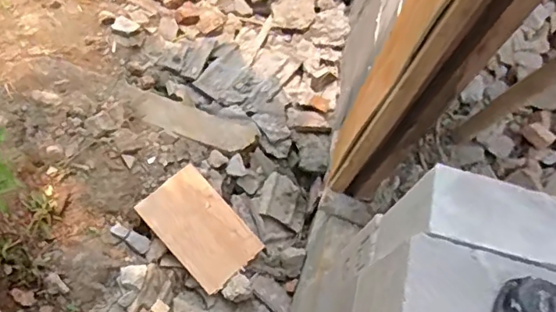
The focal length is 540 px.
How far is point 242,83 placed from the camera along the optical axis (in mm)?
1952

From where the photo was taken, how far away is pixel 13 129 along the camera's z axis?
1.506 metres

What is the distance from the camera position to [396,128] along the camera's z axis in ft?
4.147

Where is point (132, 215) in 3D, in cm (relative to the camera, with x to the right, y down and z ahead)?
(-43.5, 17.8, 156.0)

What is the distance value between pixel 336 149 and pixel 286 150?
293mm

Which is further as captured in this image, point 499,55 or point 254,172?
point 499,55

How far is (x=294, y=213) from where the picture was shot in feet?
5.727

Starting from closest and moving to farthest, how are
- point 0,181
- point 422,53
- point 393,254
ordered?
point 393,254
point 0,181
point 422,53

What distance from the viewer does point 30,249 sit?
1333 mm

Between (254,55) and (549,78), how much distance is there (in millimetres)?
968

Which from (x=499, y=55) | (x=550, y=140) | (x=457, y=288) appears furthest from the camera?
(x=499, y=55)

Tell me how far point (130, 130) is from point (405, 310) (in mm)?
1245

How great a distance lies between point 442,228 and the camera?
67.8 centimetres

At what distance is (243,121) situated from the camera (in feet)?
6.122

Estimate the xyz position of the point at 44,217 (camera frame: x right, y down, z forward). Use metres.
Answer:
(-0.643, 0.168, 1.410)

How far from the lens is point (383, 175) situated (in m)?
1.402

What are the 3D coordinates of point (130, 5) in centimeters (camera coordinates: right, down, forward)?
(-57.6, -58.6, 207.7)

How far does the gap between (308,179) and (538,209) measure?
114.2 centimetres

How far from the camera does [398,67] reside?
1162mm

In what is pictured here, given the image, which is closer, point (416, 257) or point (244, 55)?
point (416, 257)

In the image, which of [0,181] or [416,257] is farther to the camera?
[0,181]

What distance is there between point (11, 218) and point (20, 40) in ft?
2.442

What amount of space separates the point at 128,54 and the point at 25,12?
406mm
